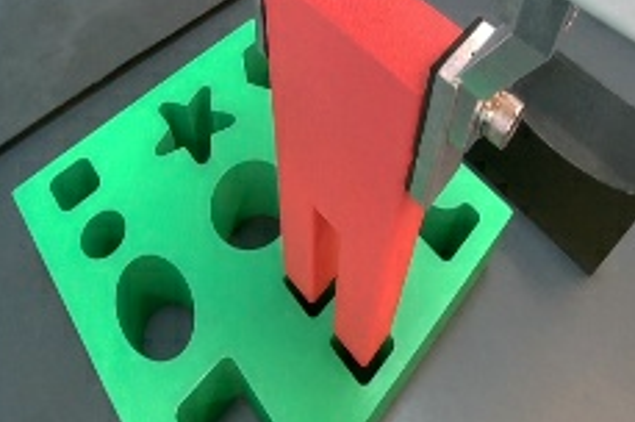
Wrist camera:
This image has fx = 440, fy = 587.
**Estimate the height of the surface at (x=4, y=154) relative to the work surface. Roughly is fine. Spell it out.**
zero centimetres

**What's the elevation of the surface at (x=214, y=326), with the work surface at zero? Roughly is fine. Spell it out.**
five centimetres

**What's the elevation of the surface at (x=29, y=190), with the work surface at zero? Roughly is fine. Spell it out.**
five centimetres

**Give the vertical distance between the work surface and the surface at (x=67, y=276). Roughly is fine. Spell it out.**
five centimetres

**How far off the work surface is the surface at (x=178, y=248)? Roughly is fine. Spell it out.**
five centimetres

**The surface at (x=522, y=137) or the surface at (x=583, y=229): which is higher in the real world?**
the surface at (x=522, y=137)

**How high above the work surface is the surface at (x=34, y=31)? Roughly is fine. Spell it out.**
five centimetres

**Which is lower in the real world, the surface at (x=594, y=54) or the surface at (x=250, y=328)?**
the surface at (x=594, y=54)

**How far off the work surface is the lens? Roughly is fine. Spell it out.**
twenty-eight centimetres

